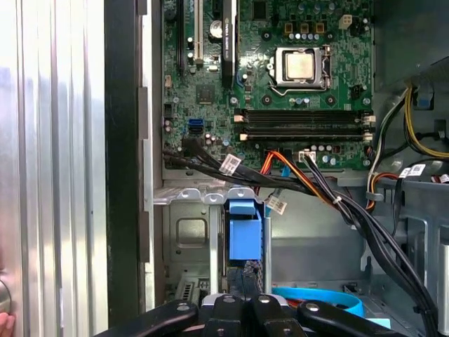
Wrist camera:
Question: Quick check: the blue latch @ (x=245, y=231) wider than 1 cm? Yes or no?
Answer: Yes.

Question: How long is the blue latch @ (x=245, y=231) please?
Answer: About 4.0 cm.

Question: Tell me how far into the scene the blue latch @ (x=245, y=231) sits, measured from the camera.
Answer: About 18.4 cm.

